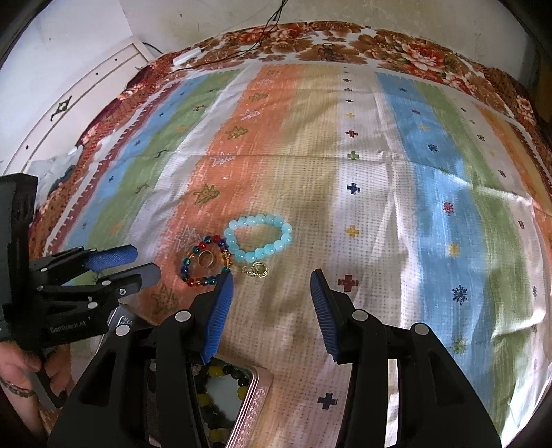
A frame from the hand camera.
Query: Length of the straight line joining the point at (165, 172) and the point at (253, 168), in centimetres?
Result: 15.9 centimetres.
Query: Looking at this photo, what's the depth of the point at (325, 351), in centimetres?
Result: 15.6 centimetres.
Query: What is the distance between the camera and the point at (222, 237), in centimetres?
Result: 24.4 centimetres.
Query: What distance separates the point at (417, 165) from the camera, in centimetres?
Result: 24.3 centimetres.
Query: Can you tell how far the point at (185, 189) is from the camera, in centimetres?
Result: 29.2 centimetres.
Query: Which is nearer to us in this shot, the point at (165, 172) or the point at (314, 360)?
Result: The point at (314, 360).
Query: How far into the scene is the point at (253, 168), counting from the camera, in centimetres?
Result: 28.8 centimetres.
